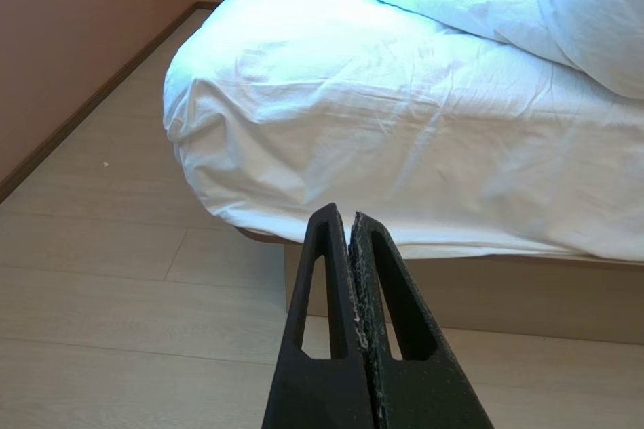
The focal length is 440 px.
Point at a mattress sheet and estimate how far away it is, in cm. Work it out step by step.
Location: (344, 104)
Edge pixels: (445, 256), (477, 37)
Apparent size = sqrt((477 - 445)**2 + (256 - 37)**2) = 221 px
Real size ~ 31.7 cm
Depth = focal length * real size / apparent size = 440 * 31.7 / 221 = 63.1 cm
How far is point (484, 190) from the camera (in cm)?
63.1
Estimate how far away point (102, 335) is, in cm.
91.6
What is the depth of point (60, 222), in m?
1.164
